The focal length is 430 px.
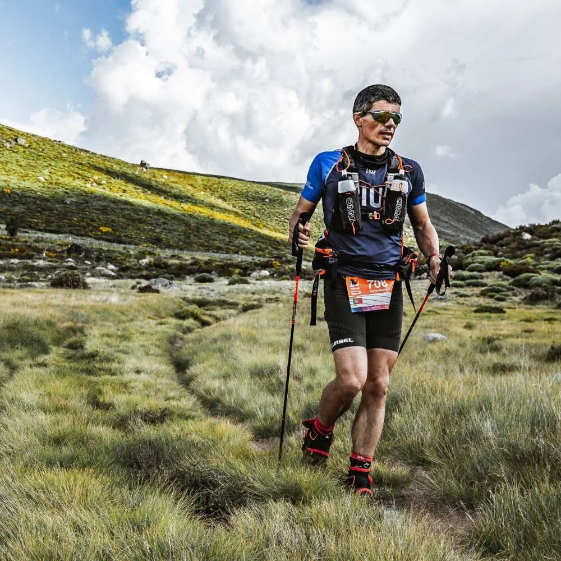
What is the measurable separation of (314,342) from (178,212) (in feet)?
236

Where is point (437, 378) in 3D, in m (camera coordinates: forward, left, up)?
(6.02, -2.21, -1.38)

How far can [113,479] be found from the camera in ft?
10.2

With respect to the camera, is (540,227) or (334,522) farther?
(540,227)

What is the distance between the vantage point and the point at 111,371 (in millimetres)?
7305

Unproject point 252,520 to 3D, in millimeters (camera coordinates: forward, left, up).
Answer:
(2504, 163, -1412)

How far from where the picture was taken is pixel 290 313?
624 inches

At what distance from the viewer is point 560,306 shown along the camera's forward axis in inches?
675

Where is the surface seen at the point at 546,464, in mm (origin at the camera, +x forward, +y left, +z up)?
(3195, -1996, -1377)

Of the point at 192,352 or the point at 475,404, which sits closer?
the point at 475,404

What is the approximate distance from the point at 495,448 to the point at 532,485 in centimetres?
52

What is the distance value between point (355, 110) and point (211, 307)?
14.7 meters

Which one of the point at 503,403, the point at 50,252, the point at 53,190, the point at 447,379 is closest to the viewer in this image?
the point at 503,403

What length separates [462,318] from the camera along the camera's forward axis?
15.4m

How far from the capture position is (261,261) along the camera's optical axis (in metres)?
43.3

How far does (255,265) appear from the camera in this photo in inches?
1547

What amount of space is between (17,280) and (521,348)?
22.5m

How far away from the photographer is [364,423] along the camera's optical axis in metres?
3.45

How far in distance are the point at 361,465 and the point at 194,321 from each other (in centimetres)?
1140

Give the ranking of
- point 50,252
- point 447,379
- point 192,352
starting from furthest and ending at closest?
point 50,252, point 192,352, point 447,379

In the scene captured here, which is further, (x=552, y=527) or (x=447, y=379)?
(x=447, y=379)

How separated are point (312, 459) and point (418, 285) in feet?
73.2

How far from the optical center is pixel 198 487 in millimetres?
3271
